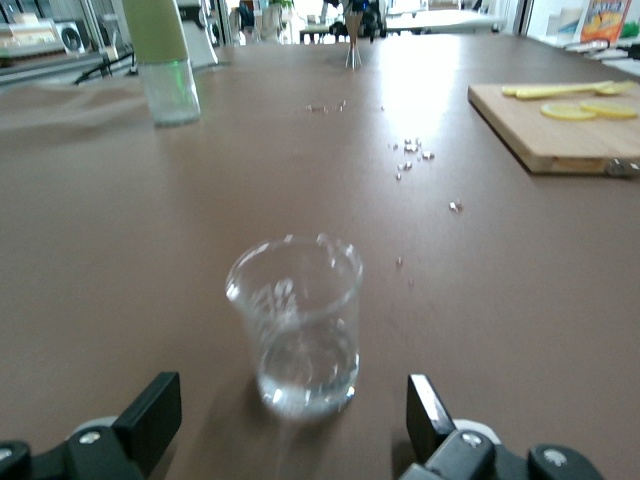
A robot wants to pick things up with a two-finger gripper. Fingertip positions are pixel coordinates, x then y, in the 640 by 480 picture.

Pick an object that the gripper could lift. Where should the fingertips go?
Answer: [[312, 288], [386, 322]]

